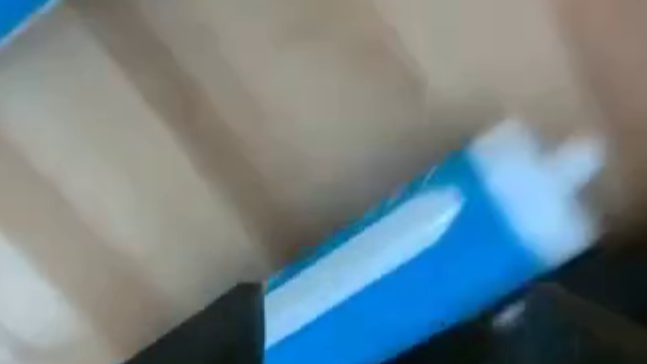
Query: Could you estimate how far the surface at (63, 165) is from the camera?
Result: 9.8 in
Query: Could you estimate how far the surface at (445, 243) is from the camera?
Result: 7.9 in
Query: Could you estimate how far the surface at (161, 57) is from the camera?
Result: 8.8 in
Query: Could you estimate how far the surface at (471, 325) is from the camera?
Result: 9.1 in
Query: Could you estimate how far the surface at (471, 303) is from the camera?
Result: 8.2 in
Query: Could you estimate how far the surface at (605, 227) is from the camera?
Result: 9.4 in
